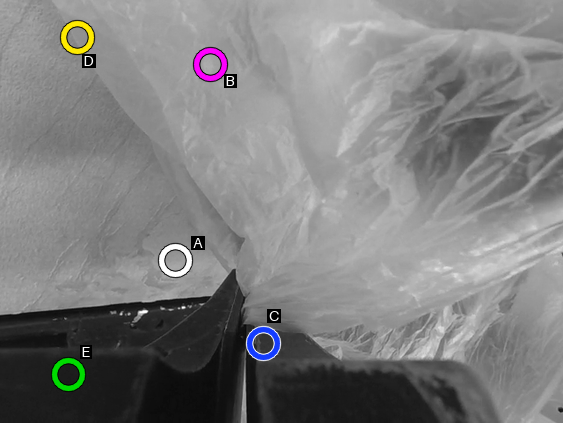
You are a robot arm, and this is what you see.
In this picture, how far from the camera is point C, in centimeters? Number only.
7.8
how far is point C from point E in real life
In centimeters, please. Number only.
5.1
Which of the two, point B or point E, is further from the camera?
point B
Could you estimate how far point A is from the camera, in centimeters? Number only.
21.8
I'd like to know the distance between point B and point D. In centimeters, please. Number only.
4.7
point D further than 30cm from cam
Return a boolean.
false
